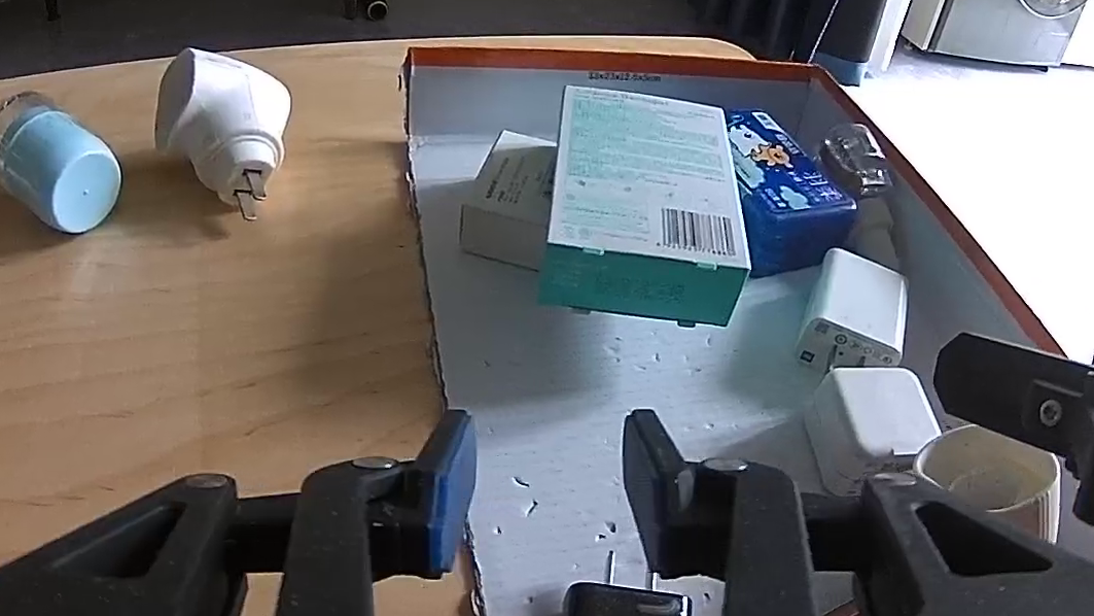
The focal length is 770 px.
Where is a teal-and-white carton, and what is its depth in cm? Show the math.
Location: (642, 210)
Opposite edges: (553, 194), (743, 219)
Apparent size = √((743 - 553)² + (219 - 194)²) = 192 px
Actual size ≈ 6.6 cm
Depth = focal length · actual size / apparent size = 770 · 6.6 / 192 = 26.5 cm
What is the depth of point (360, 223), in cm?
32.1
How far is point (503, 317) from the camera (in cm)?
28.8
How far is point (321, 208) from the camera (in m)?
0.32
